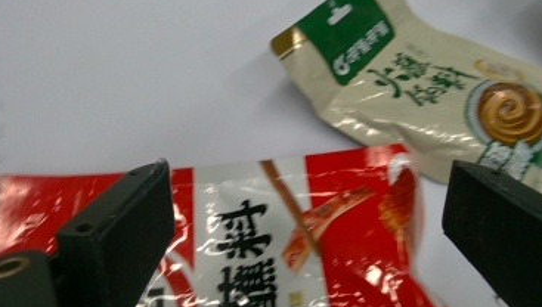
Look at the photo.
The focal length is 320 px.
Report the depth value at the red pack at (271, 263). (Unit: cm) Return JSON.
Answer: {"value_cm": 14.1}
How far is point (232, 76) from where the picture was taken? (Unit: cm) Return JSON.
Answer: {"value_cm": 21.9}
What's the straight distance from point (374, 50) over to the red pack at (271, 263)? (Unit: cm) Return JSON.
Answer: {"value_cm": 15.7}
